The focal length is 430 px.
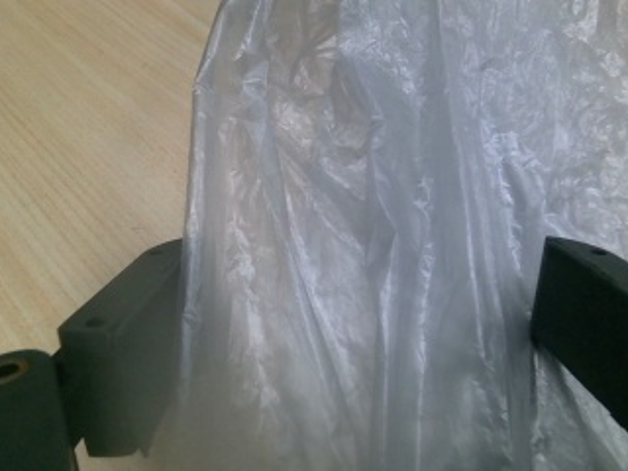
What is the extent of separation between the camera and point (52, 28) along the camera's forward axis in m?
0.160

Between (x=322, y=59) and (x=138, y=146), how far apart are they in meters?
0.062

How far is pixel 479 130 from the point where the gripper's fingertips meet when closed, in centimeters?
4.9

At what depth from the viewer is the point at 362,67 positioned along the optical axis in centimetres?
12.6

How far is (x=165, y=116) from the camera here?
0.137 m

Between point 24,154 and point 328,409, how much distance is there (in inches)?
4.66

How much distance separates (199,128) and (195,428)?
76 mm

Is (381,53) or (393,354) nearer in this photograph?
(393,354)

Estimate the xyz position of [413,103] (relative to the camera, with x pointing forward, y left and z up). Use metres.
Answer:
(0.120, -0.028, 0.038)

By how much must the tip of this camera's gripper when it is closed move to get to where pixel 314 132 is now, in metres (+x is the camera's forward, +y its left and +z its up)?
(0.003, 0.013, 0.036)

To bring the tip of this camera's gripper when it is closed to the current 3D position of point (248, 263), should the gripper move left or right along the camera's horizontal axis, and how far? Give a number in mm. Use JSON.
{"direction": "left", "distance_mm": 28}

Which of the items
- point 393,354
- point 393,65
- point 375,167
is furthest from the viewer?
point 393,65

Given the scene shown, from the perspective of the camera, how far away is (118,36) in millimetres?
157

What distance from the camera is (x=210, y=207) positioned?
102mm

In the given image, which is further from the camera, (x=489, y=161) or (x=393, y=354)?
(x=489, y=161)

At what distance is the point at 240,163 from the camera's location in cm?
10.8

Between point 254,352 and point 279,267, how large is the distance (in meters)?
0.019

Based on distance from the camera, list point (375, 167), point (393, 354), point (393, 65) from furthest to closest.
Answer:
point (393, 65) → point (375, 167) → point (393, 354)

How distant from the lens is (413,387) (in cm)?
8.2

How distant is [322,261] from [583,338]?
53mm

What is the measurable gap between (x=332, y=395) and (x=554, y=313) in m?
0.046

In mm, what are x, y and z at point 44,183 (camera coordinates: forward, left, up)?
(126, 78, 15)

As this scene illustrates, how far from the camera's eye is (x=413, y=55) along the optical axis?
5.19 inches

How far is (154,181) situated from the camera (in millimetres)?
125

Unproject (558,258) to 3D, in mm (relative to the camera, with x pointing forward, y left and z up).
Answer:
(80, -47, -4)

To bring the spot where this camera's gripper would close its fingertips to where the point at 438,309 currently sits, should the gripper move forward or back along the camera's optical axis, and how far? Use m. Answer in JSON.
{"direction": "back", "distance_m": 0.022}
